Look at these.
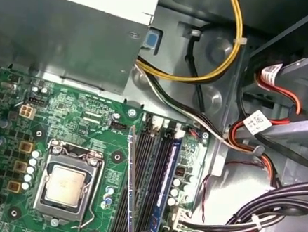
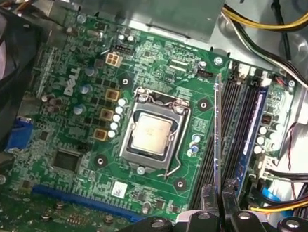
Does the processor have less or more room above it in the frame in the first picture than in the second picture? More.
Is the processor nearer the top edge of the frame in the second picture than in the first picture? Yes.
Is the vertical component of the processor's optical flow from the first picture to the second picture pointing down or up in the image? Up.
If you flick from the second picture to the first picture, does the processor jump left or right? Left.
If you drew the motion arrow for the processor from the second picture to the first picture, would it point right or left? Left.
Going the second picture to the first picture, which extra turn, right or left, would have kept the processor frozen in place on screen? Left.
